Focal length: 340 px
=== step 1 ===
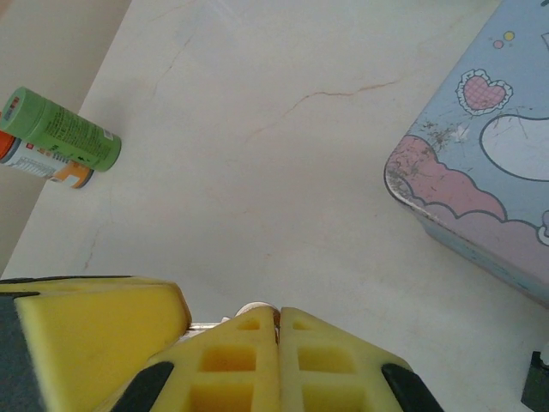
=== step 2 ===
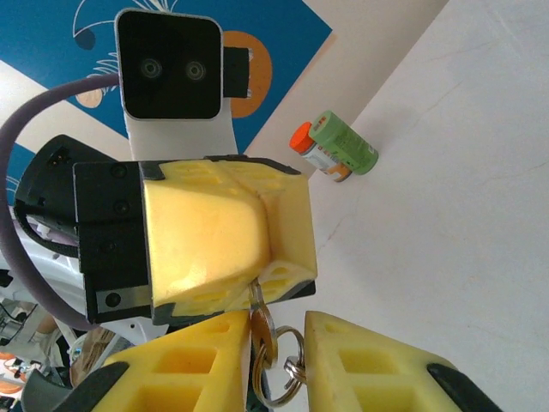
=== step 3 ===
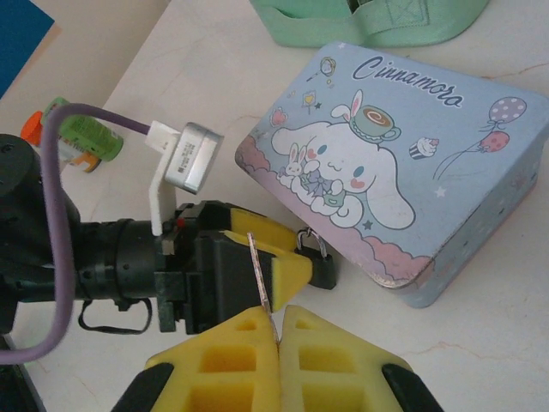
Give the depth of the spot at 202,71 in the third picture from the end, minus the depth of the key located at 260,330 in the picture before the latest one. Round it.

27 centimetres

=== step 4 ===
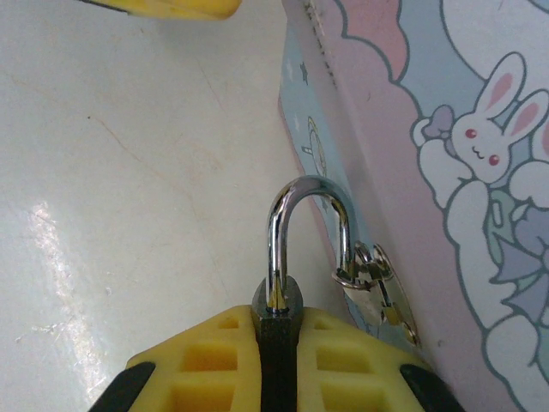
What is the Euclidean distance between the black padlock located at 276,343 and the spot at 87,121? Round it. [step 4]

12 centimetres

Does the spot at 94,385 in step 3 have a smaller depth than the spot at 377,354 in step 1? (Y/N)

N

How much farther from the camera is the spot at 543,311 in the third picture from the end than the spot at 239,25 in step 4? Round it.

10 centimetres

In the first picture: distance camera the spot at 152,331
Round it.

9 centimetres

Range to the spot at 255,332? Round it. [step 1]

8 centimetres

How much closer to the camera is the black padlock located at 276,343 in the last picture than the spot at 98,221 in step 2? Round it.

6 centimetres

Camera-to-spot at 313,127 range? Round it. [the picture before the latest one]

25 centimetres

